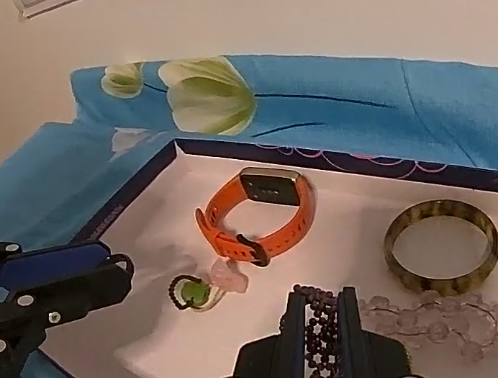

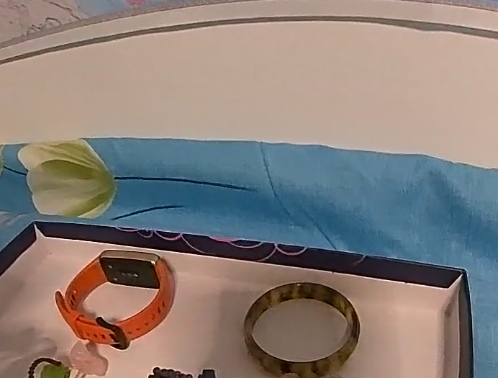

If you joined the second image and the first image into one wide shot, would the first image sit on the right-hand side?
No

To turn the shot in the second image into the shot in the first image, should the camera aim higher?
No

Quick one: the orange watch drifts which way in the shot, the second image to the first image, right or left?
Right

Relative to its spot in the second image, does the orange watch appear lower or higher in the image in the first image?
Higher

